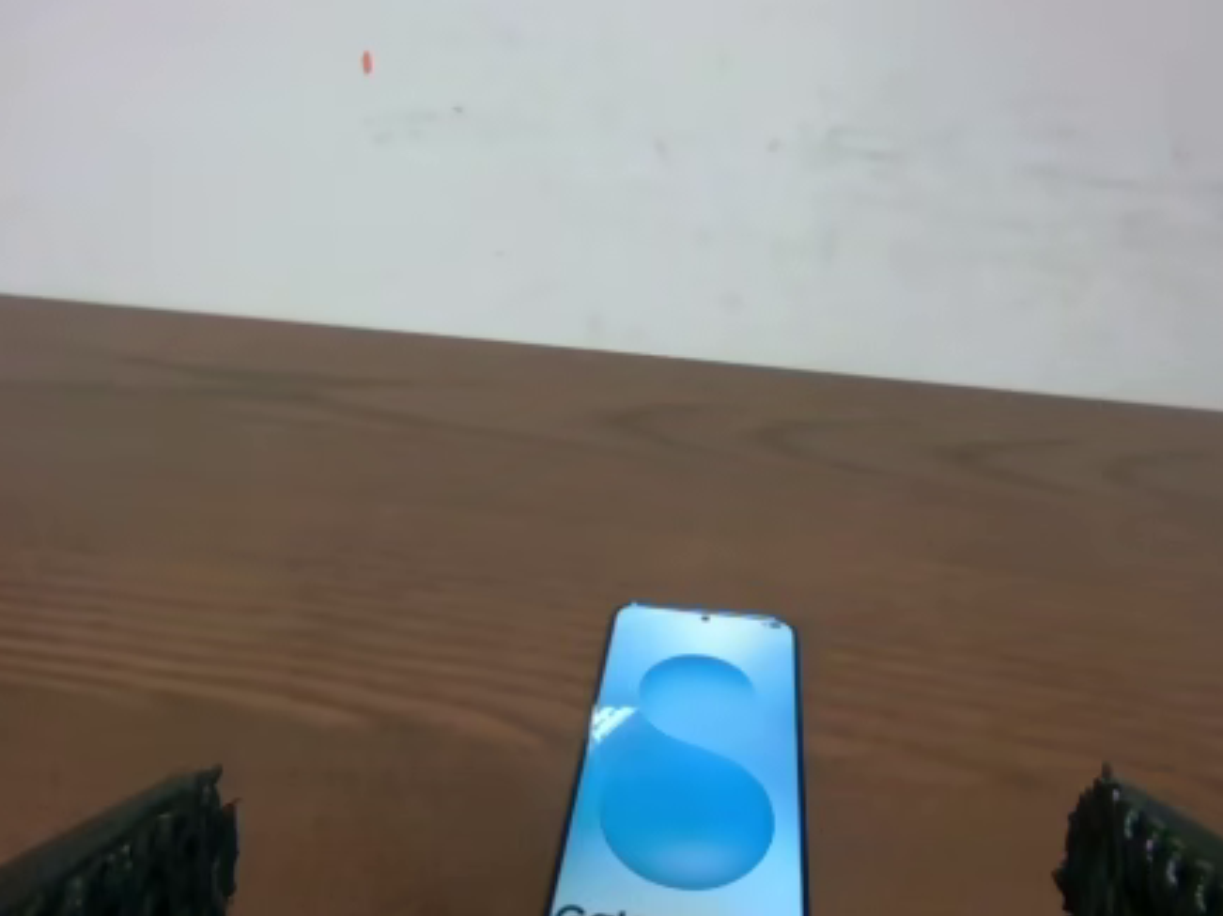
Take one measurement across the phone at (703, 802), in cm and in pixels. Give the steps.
True span ~ 7.4 cm
Opposite edges: (573, 789), (803, 812)
Span in pixels = sqrt((803 - 573)**2 + (812 - 789)**2) = 231 px
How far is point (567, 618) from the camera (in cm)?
37.8
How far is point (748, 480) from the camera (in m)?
0.486
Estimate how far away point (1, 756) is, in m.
0.295
